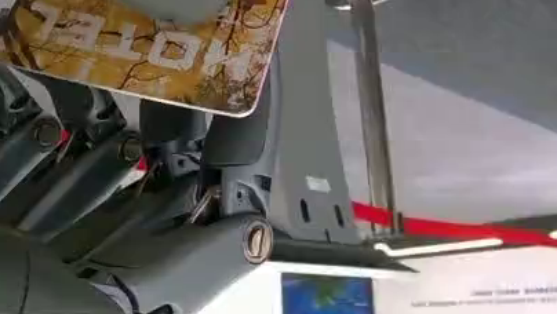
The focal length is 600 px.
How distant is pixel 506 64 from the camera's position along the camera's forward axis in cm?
283.4

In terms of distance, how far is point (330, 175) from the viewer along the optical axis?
130.4cm

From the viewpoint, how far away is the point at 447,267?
7773 millimetres

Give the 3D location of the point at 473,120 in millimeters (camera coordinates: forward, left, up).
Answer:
(3662, -1142, 225)

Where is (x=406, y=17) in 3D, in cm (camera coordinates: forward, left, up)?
(234.5, -49.1, 54.8)

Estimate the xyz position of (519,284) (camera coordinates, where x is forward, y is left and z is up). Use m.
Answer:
(7.151, -2.670, -1.412)

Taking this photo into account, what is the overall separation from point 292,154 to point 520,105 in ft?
8.30

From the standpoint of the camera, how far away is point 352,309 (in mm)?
8597

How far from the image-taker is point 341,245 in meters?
1.23

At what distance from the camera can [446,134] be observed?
12.776ft

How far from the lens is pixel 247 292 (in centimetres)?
360.0

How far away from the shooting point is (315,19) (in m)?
1.43

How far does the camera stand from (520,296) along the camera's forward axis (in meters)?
7.13
